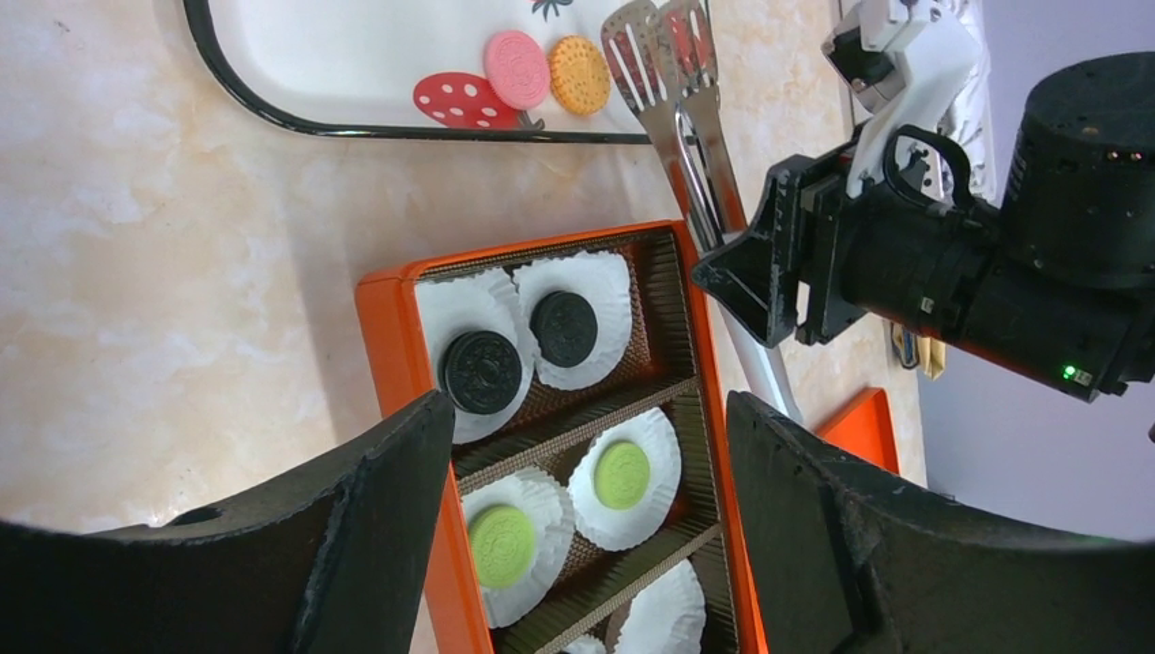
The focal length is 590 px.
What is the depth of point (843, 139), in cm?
63.5
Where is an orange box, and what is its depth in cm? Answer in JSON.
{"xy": [387, 300], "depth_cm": 26.9}
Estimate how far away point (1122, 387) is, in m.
0.22
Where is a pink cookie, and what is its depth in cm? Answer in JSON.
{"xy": [515, 57], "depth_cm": 34.9}
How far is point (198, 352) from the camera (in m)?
0.25
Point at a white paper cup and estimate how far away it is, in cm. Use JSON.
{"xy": [623, 500], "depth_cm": 39.0}
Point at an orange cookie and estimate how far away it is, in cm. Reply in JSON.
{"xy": [579, 71], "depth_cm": 37.7}
